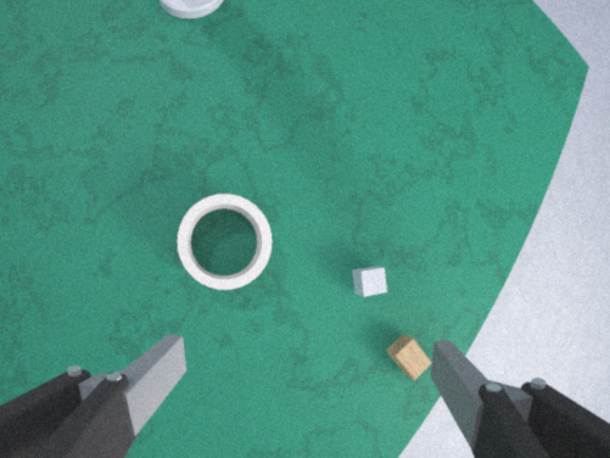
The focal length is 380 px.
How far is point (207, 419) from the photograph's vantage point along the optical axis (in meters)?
0.407

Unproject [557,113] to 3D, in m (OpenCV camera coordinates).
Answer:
(0.450, -0.210, 0.558)

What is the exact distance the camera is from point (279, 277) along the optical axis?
0.435 metres

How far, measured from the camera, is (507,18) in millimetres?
544

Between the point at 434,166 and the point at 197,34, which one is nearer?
the point at 197,34

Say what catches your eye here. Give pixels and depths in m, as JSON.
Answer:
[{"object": "block", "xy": [369, 280], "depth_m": 0.429}]

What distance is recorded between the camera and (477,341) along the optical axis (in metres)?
1.404

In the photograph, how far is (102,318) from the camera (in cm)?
38.6

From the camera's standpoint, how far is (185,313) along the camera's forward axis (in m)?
0.409

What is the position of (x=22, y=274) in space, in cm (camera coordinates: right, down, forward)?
(-33.6, 5.2, 36.4)

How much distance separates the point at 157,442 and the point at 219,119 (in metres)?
0.396

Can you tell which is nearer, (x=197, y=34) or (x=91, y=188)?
(x=91, y=188)

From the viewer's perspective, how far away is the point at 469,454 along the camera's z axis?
54.50 inches

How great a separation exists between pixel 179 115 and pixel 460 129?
0.380 metres

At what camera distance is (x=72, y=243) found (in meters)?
0.382

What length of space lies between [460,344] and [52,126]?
0.606 meters

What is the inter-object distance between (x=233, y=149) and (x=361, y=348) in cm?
28.6
